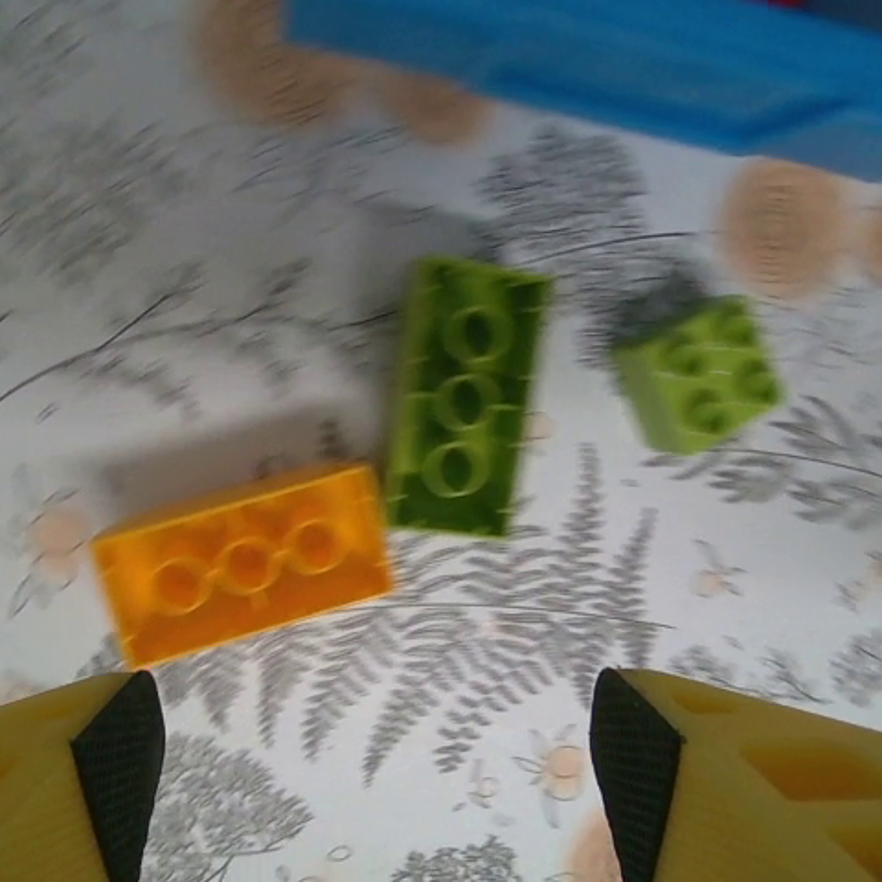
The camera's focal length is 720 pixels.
Give the along-axis distance from the fingertip plane to the green brick seen at (473,313). Use centimetres. 9.4 centimeters
What's the z-distance of the blue bin seen at (721,74) from the camera (centimetres)? 13.9 centimeters
In the left-right direction, how far is the blue bin seen at (721,74) from the fingers (centimetres)? Right 6.8 centimeters
Is the tool tip left of the green brick seen at (473,313)? Yes
For the hand to aim right at the green brick seen at (473,313), up or down according to its camera? Up
